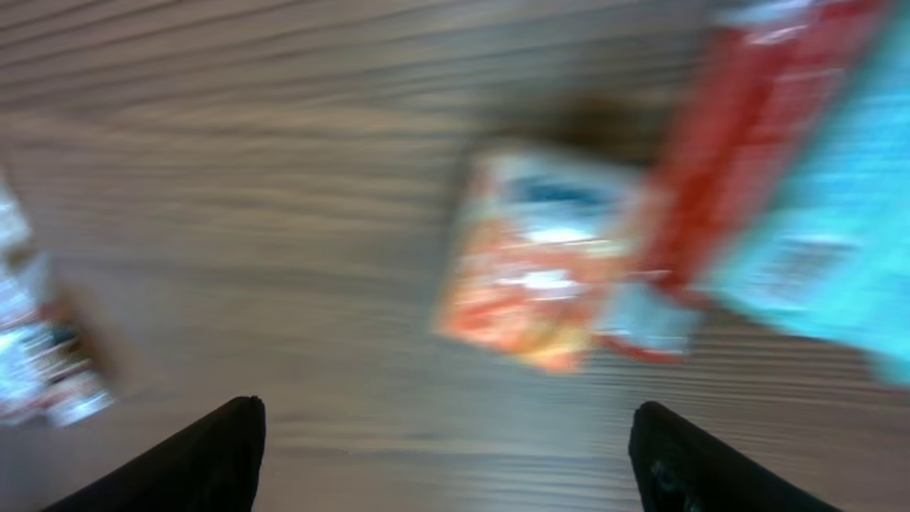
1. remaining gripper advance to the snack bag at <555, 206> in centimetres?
7.0 centimetres
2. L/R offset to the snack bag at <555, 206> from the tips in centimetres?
3.3 centimetres to the right
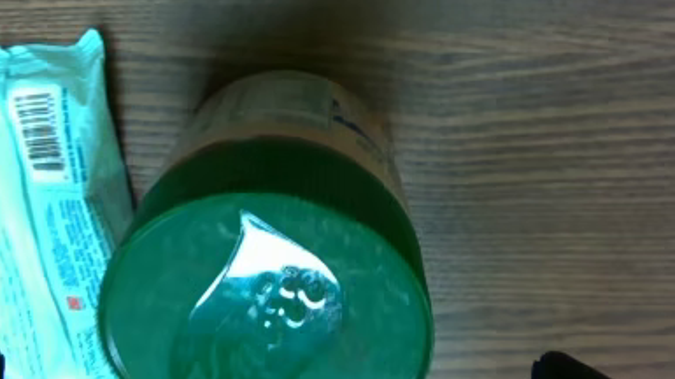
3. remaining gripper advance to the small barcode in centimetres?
8.9 centimetres
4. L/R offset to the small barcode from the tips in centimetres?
6.9 centimetres to the left
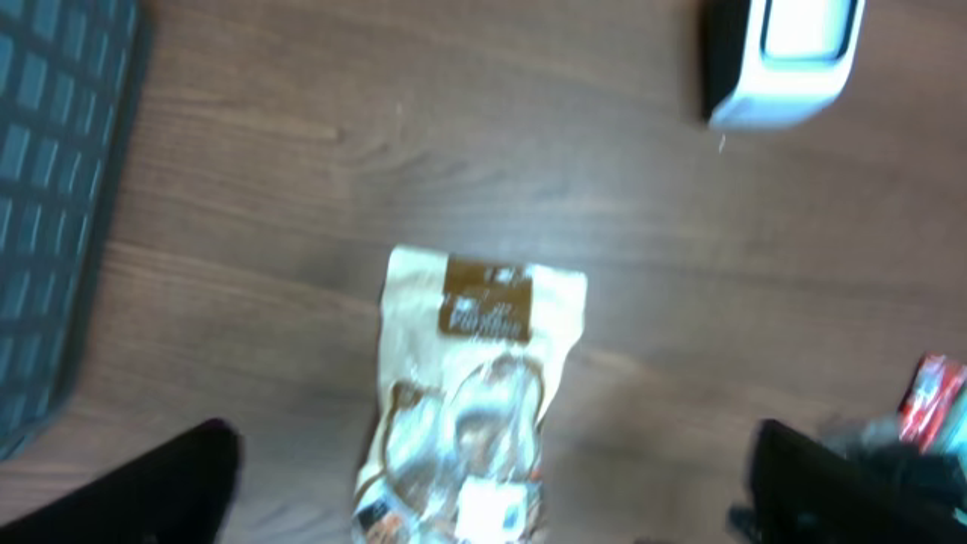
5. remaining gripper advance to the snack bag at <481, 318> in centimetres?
24.8 centimetres
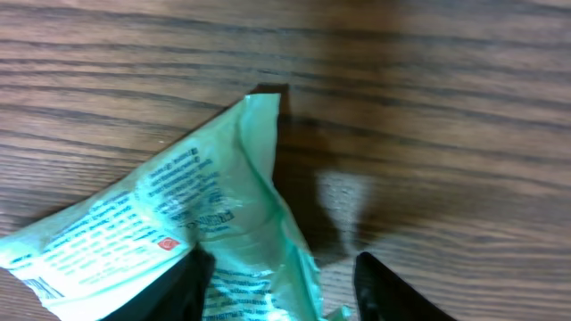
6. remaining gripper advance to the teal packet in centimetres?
0.8 centimetres
